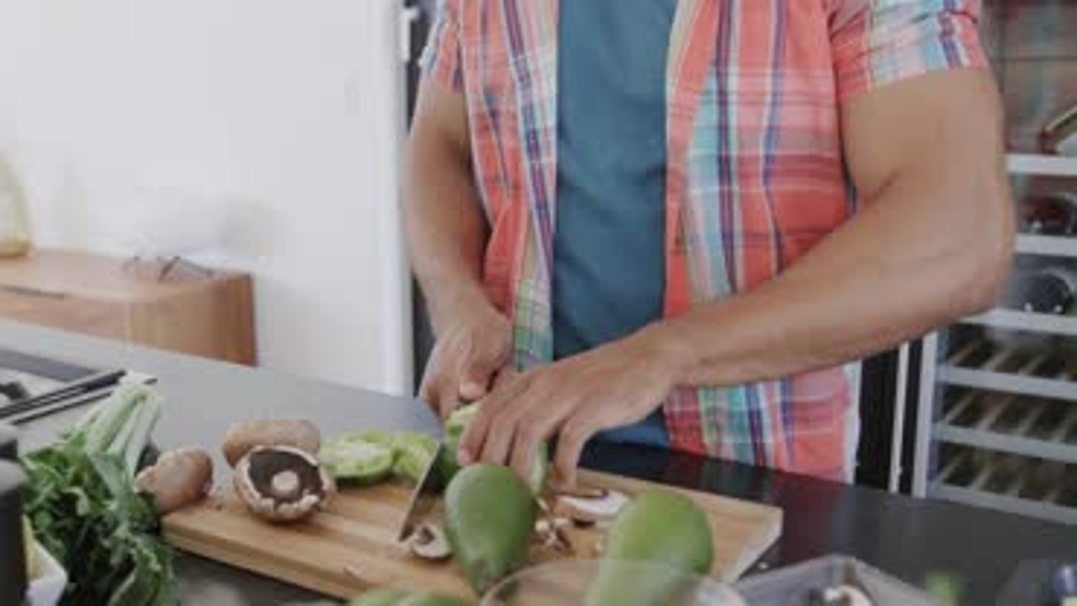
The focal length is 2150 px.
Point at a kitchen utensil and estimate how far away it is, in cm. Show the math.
Position in the image: (385, 560)
Endpoints: (176, 543), (781, 525)
Size in pixels = sqrt((781 - 176)^2 + (543 - 525)^2) = 605 px
Actual size ≈ 42.2 cm
Distance = focal length * actual size / size in pixels = 2150 * 42.2 / 605 = 150.0 cm
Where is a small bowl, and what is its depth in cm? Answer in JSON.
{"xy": [636, 592], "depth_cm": 121.3}
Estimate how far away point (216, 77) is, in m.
3.443
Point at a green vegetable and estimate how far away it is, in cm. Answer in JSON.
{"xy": [106, 511], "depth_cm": 145.5}
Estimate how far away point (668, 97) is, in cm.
173.3
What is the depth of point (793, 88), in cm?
168.3
